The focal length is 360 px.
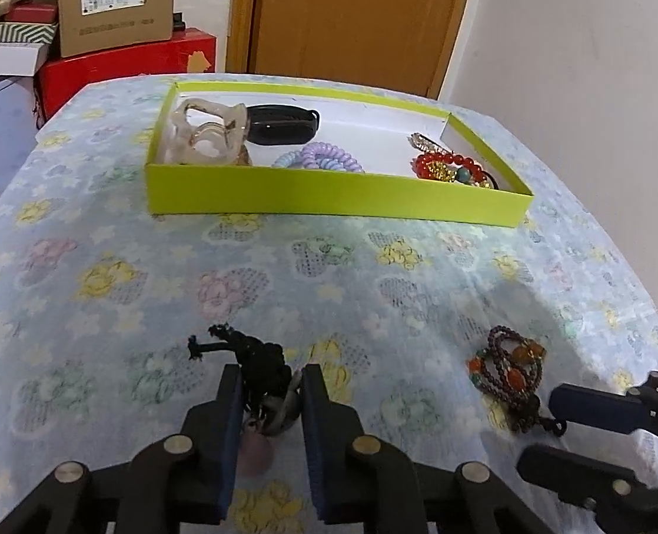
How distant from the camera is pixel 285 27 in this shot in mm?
844

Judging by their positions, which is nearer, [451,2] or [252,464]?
[252,464]

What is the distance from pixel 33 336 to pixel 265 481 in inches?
4.67

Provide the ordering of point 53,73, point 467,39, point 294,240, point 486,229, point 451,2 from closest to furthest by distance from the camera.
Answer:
point 294,240
point 486,229
point 53,73
point 451,2
point 467,39

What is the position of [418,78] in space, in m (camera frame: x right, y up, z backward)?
(0.375, 0.731, -1.255)

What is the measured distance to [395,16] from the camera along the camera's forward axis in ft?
3.264

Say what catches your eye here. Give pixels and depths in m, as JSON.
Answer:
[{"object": "black corded pendant", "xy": [261, 377], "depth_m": 0.119}, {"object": "lime-green tray", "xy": [335, 192], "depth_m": 0.209}]

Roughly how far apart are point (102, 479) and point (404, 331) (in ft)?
0.469

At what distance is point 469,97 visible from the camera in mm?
1338

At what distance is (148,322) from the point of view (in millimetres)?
141

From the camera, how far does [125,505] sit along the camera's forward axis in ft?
0.165

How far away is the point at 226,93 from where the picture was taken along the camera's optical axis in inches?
11.18

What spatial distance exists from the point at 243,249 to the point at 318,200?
5.5 centimetres

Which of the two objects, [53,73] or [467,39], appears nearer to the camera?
[53,73]

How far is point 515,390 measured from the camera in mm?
150

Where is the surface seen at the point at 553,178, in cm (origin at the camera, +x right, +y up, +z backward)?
(30.1, 11.7, -40.3)

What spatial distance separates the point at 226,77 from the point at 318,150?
235 millimetres

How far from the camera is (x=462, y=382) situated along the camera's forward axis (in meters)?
0.158
